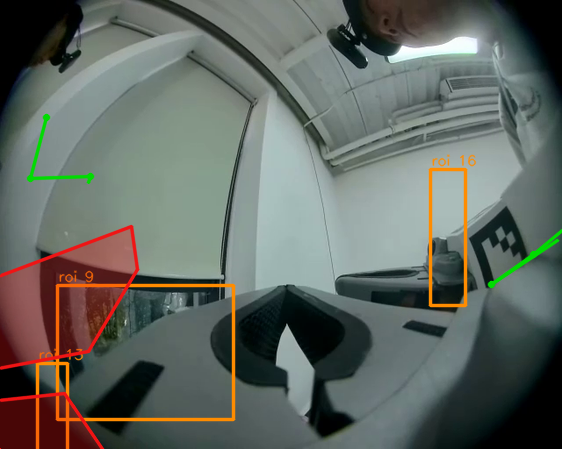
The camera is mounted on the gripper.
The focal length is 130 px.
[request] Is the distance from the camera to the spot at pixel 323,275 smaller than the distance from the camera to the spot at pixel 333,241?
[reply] Yes.
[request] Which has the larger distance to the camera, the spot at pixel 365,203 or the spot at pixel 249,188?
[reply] spot at pixel 365,203
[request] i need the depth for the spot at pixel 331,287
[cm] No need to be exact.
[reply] 95
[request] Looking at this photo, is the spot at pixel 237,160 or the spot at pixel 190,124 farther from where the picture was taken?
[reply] spot at pixel 237,160
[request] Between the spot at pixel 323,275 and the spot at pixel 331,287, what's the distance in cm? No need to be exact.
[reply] 18
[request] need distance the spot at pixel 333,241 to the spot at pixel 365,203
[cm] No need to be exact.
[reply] 87
